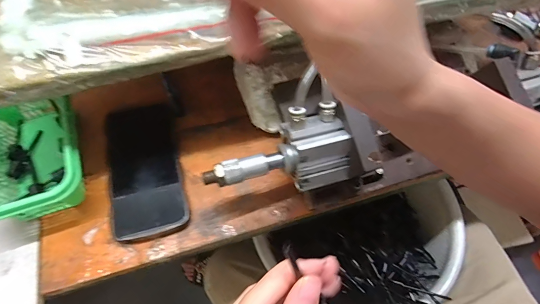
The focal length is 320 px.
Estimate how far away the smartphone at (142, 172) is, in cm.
36.2
